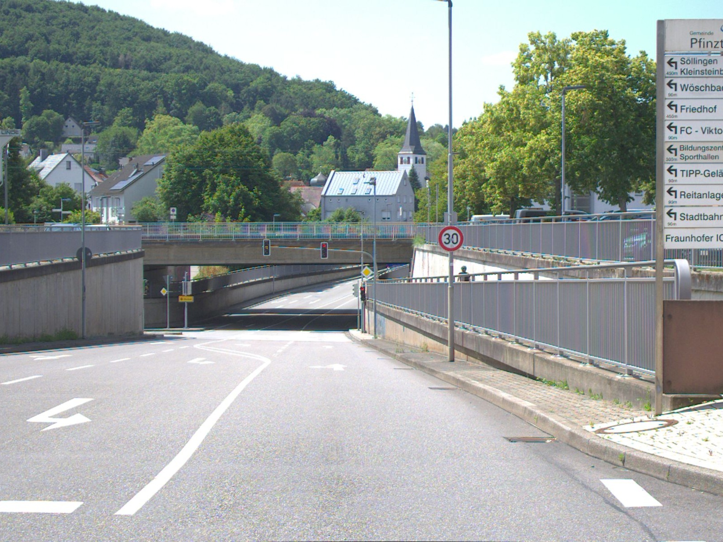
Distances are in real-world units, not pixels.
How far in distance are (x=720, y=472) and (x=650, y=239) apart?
24.8m

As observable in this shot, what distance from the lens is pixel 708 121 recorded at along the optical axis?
14408 mm

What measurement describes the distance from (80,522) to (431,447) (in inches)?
214

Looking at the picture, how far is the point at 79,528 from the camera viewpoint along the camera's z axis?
9.12 meters

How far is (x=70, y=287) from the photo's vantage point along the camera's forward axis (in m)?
55.5

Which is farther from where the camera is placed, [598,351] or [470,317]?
[470,317]

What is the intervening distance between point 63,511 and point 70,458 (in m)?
3.00

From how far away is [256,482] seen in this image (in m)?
11.6

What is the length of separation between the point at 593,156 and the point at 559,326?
26.6 metres

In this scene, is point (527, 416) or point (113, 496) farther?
point (527, 416)

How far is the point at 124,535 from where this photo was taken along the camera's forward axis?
8.99 metres

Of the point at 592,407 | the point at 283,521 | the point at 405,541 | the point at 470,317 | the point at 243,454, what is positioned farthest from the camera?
the point at 470,317

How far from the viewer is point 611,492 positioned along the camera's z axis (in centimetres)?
1112

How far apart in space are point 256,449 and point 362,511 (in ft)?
12.0

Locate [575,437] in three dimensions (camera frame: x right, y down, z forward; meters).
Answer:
(2.05, 1.59, 14.81)

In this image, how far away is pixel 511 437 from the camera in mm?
15426

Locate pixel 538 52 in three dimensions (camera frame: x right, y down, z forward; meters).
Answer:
(7.46, -9.16, 65.05)

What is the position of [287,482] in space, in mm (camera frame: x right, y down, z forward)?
(-545, 1537, 11332)

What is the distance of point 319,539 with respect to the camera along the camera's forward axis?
887 cm

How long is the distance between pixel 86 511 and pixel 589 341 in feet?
39.9

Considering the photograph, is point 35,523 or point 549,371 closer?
point 35,523

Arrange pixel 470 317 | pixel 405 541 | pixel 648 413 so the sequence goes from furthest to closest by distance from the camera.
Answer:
pixel 470 317
pixel 648 413
pixel 405 541

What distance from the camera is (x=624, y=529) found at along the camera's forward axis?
941 cm
